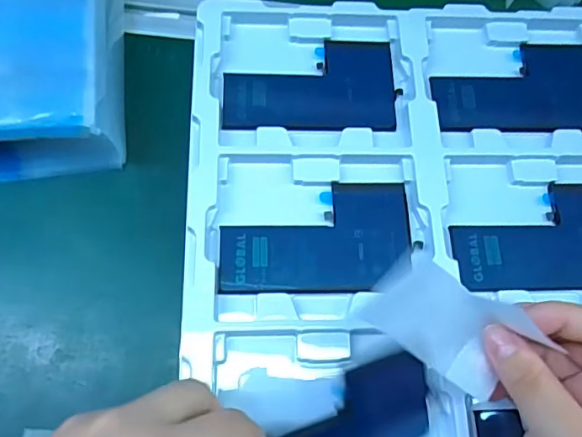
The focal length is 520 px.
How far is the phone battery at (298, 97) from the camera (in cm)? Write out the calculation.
Edges: (223, 85), (393, 85)
Real span ≈ 10.8 cm
Span in the image = 393 - 223 = 170 px
Distance = focal length * real span / span in the image = 520 * 10.8 / 170 = 33.0 cm
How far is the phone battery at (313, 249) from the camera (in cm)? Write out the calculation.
Edges: (219, 238), (410, 238)
Real span ≈ 11.0 cm
Span in the image = 410 - 219 = 191 px
Distance = focal length * real span / span in the image = 520 * 11.0 / 191 = 29.9 cm
